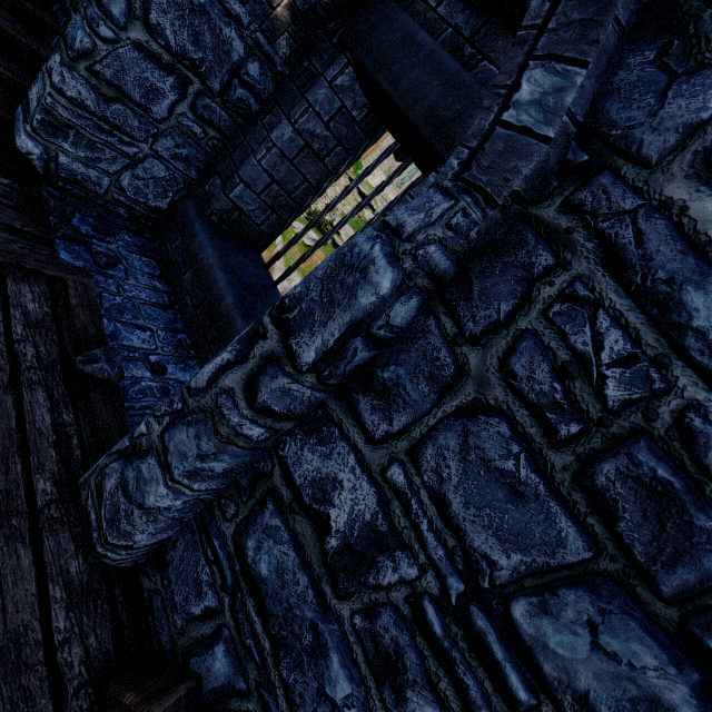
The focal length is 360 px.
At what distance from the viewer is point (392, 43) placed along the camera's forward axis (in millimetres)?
2744

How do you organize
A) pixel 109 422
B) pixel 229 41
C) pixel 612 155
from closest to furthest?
pixel 612 155 → pixel 109 422 → pixel 229 41

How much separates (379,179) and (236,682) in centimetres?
3917

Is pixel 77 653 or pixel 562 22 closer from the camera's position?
pixel 562 22

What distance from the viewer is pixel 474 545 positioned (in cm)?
121

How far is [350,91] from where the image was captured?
3.11 meters

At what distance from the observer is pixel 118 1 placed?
2539 millimetres

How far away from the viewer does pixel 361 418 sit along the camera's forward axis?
1.47 metres

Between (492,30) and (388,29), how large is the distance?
31.9 inches

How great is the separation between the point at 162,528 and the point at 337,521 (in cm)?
97

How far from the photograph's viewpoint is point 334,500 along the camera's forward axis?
148 centimetres

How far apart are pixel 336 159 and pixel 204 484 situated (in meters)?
3.11

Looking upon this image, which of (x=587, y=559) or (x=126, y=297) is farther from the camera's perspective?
(x=126, y=297)

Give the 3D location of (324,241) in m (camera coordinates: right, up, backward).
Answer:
(-0.31, 1.10, -3.43)

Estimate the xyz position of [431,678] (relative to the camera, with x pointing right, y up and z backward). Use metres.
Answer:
(0.26, -1.11, -1.22)

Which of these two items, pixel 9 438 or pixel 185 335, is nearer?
pixel 9 438

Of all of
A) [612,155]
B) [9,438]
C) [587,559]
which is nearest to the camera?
[587,559]

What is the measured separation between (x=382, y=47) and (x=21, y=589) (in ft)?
13.3

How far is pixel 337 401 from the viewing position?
1.53 m

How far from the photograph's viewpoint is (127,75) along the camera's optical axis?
2.86m

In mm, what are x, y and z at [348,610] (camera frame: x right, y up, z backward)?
(-28, -994, -1393)

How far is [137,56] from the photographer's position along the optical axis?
279cm

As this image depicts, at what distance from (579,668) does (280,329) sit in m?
1.43
